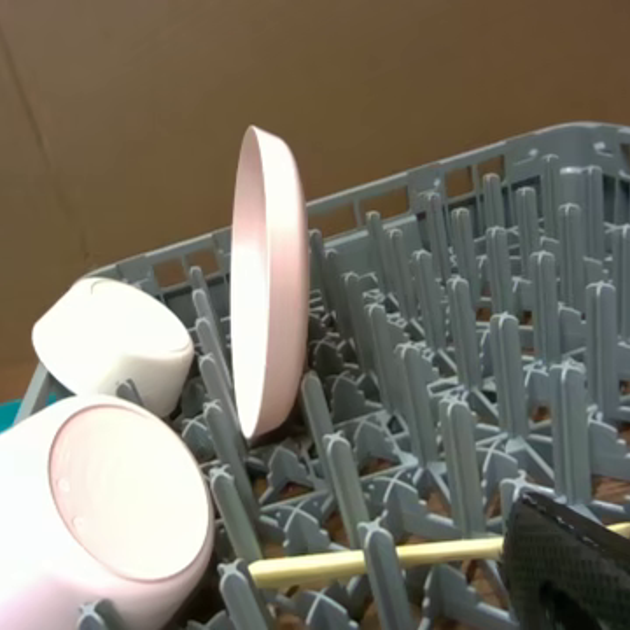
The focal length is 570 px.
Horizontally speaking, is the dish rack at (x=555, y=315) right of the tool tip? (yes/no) Yes.
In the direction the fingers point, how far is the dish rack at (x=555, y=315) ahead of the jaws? Estimated 25.6 centimeters.
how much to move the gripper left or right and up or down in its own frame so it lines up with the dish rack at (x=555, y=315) Go 20.4 centimeters to the right and 8.0 centimeters down.
